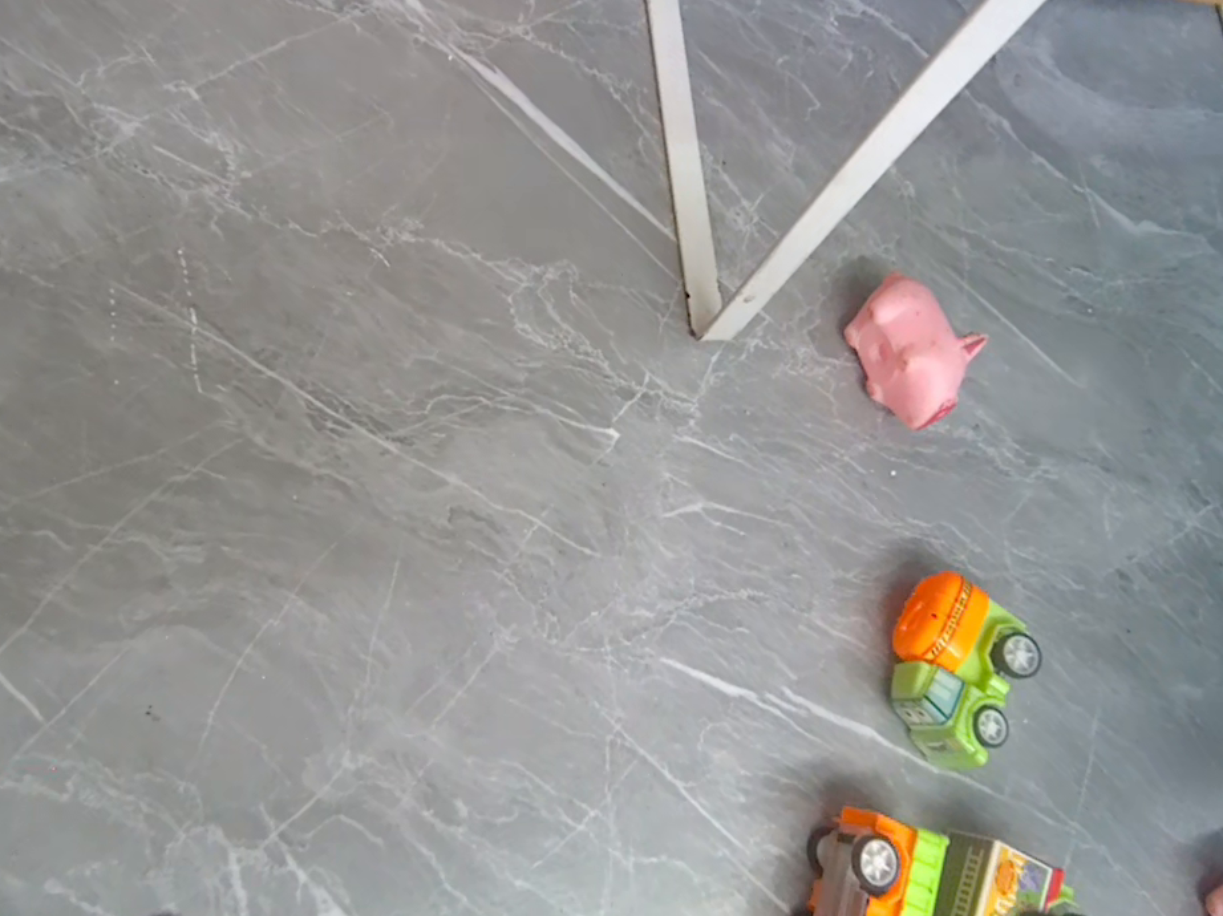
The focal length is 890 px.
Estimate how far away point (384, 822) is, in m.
0.238
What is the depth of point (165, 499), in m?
0.240
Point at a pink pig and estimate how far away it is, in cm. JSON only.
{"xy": [903, 343], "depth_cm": 28.8}
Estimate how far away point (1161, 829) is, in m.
0.305
